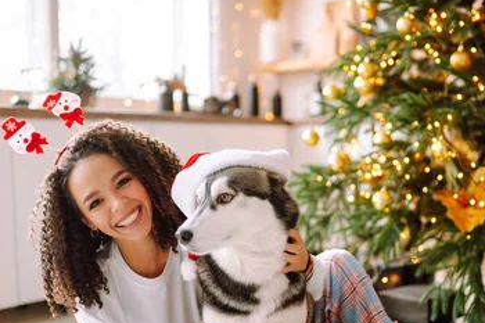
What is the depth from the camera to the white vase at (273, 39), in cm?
524.2
